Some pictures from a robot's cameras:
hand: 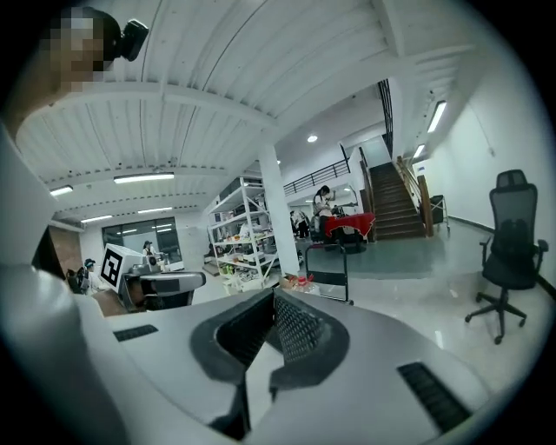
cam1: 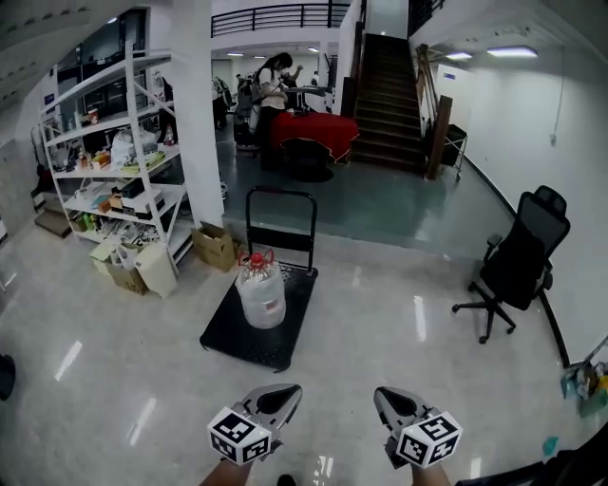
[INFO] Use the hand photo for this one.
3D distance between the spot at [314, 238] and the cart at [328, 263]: 189cm
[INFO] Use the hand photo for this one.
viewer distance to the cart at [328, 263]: 225cm
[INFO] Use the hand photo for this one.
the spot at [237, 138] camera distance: 213cm
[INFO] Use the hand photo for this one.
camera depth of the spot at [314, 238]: 410cm
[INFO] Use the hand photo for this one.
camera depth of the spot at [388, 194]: 344cm
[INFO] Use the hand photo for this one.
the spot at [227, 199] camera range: 232cm
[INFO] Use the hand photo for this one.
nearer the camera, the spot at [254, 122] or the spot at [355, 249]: the spot at [254, 122]
